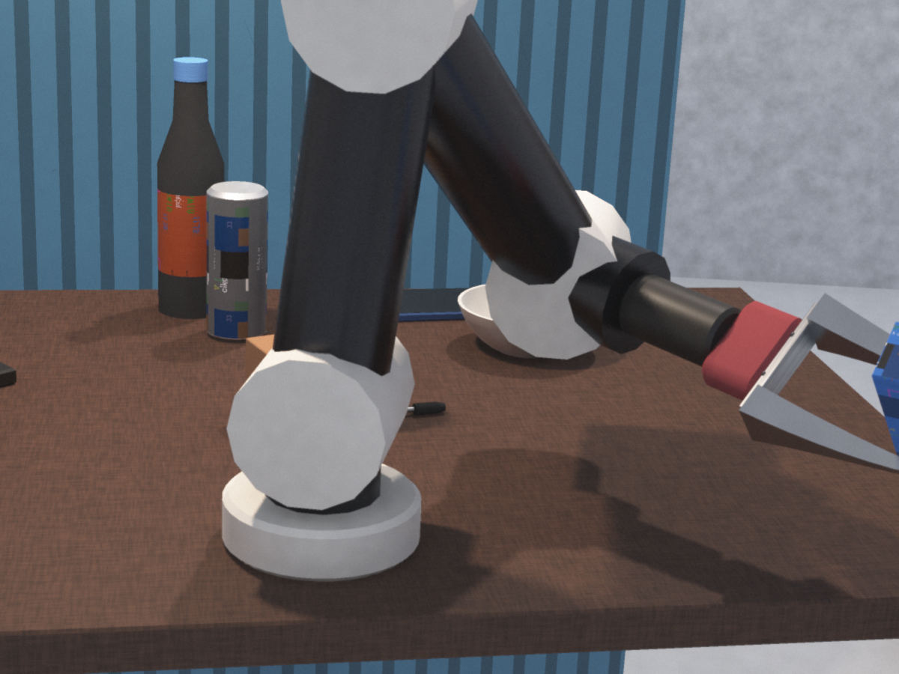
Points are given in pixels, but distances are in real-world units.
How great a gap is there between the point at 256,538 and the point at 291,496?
0.117 ft

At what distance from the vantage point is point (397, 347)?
42.81 inches

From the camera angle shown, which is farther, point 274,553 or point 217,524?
point 217,524

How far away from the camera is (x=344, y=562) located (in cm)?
103.0

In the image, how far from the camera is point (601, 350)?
1.484 metres

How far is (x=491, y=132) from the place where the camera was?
1.032m

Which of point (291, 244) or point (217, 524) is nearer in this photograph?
point (291, 244)

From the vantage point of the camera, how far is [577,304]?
115.0cm

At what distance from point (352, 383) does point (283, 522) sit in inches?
4.13

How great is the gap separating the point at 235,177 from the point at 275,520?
2.953ft

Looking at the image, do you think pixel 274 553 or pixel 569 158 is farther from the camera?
pixel 569 158

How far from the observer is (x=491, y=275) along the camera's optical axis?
1.157 metres

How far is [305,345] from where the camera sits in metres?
1.013

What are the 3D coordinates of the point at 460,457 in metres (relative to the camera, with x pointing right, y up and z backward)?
(0.008, -0.090, -1.235)

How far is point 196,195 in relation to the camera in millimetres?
1475

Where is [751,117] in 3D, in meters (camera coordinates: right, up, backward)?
(0.889, 0.645, -4.879)

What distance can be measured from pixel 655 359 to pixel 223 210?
39.9 cm
